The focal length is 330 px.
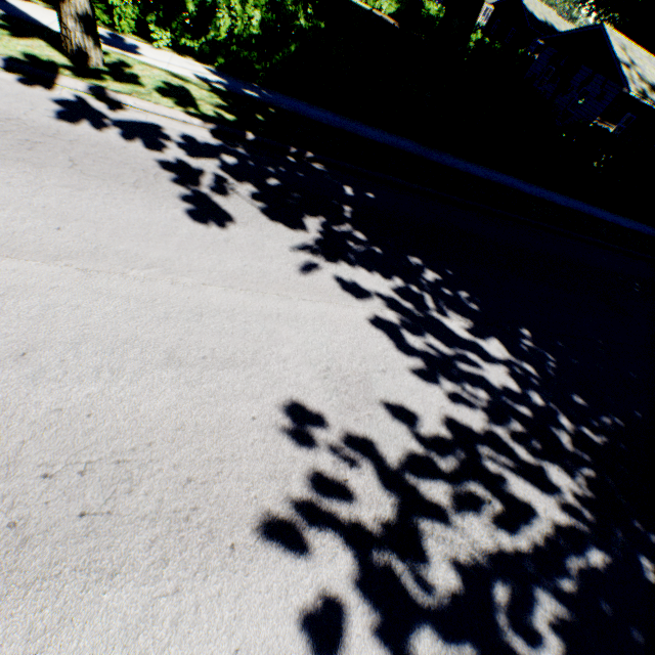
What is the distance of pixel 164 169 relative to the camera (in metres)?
5.44

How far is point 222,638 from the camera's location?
2387 millimetres

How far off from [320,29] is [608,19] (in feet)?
157

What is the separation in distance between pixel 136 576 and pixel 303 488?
4.70 ft

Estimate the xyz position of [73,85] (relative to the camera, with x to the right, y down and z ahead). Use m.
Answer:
(-4.57, -4.35, 5.88)

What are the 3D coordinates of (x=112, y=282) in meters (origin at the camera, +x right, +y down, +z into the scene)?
(-2.51, -0.52, 3.81)

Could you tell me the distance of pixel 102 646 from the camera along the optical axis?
7.13 ft

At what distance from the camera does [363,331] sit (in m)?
4.76

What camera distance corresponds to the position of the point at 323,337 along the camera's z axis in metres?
4.43

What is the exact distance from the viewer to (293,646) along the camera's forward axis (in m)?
2.49

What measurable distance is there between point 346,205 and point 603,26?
105 ft

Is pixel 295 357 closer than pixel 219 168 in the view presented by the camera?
Yes

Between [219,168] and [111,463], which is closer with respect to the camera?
[111,463]

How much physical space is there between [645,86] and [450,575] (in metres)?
34.9

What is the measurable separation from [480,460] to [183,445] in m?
3.45

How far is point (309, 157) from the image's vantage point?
294 inches

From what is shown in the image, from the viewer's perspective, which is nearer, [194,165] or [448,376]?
[448,376]

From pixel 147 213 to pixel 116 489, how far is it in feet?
12.1

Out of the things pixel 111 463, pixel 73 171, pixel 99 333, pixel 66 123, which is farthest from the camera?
pixel 66 123

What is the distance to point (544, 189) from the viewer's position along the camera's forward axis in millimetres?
12711

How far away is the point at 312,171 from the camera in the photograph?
7.23 meters

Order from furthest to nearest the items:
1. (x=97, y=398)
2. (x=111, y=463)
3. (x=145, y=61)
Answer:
(x=145, y=61) → (x=97, y=398) → (x=111, y=463)

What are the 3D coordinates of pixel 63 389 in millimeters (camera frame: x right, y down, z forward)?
(-2401, 564, 2984)
